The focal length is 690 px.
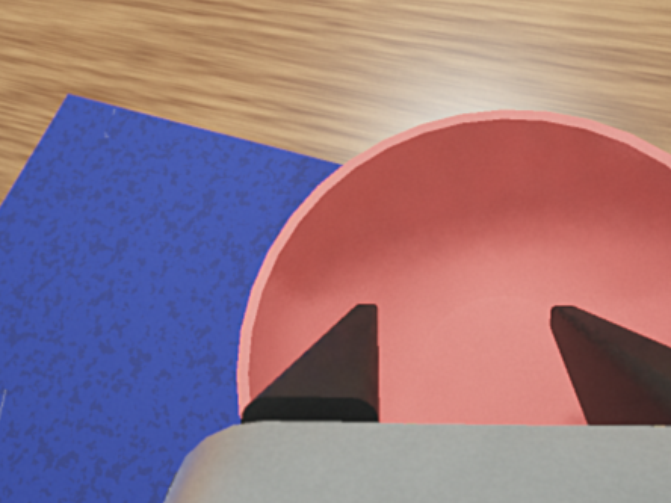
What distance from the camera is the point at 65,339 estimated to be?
25.7cm

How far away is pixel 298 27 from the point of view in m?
0.283

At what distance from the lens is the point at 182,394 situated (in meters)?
0.237

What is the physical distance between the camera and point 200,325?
0.802 ft

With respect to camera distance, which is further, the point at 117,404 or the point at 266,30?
the point at 266,30

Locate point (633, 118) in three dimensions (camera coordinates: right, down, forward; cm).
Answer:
(10.1, -4.5, 23.0)

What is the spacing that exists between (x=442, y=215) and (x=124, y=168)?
13.6 cm

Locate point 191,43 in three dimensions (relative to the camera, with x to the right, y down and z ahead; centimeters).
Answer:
(-6.2, -9.0, 29.5)

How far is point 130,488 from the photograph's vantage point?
0.754 feet

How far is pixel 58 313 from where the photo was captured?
26.2 centimetres

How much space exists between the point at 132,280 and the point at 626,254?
17.0 cm

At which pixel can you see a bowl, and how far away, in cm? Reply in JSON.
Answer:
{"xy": [511, 251], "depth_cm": 21.6}

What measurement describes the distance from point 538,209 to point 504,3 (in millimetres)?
98

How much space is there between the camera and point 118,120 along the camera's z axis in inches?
11.38

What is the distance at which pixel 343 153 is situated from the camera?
0.255 m

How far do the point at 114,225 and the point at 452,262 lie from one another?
133 mm
